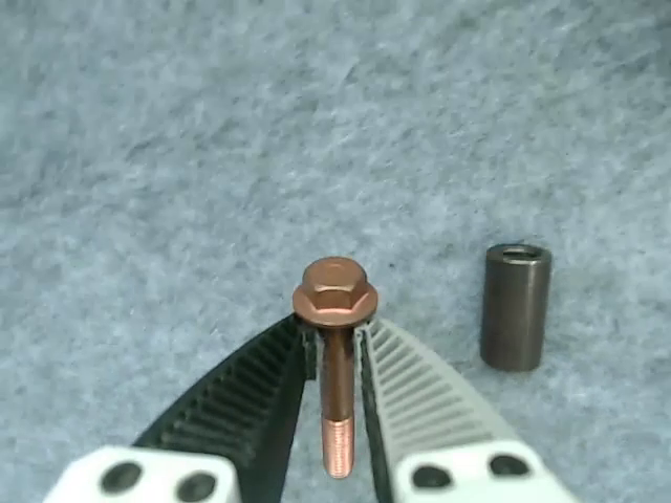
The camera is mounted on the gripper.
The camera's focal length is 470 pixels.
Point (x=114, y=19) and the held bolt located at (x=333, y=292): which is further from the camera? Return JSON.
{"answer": "point (x=114, y=19)"}

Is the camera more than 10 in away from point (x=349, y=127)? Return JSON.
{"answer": false}

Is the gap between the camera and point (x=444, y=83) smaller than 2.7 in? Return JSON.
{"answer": false}

